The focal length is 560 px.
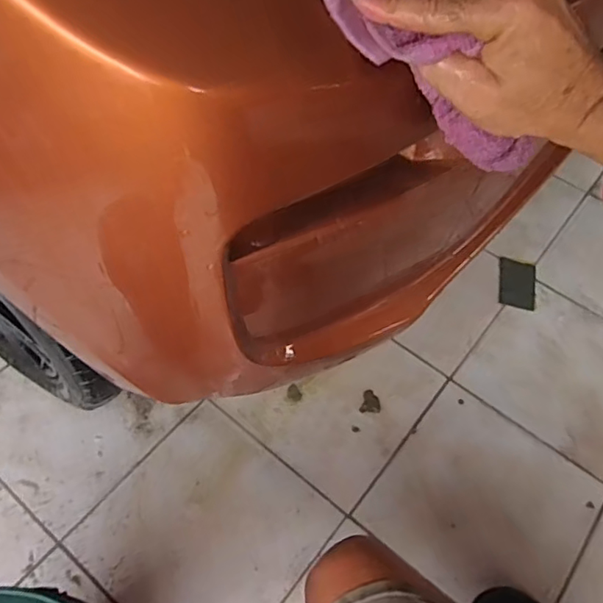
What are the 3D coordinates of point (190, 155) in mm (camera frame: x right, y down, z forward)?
(-75, -99, 381)

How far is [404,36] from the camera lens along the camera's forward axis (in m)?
0.334

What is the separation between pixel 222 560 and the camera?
81.0cm

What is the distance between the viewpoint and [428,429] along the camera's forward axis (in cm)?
93.6

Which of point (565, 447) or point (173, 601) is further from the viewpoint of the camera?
point (565, 447)

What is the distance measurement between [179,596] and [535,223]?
953 mm

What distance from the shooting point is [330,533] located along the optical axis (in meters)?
0.835

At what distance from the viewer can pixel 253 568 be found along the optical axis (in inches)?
31.83

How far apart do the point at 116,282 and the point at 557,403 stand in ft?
2.584

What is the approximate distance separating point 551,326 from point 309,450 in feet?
1.683

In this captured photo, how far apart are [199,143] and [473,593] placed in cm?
73.5

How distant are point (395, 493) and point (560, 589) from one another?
0.861ft

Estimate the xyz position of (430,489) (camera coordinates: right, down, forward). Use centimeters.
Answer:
(20.1, 29.3, 88.1)

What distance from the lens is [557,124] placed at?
32.9 centimetres

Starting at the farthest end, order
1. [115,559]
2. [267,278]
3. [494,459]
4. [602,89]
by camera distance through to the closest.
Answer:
[494,459] > [115,559] > [267,278] > [602,89]

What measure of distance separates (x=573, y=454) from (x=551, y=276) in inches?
14.22

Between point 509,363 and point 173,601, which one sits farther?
point 509,363

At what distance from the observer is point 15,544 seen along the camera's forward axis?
31.78 inches

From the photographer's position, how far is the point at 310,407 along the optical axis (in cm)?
94.8

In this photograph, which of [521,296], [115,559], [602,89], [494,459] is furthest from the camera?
[521,296]

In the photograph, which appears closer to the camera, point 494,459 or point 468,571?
point 468,571

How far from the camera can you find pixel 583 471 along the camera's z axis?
2.975 feet

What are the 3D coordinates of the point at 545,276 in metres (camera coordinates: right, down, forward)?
(0.484, -0.049, 1.122)
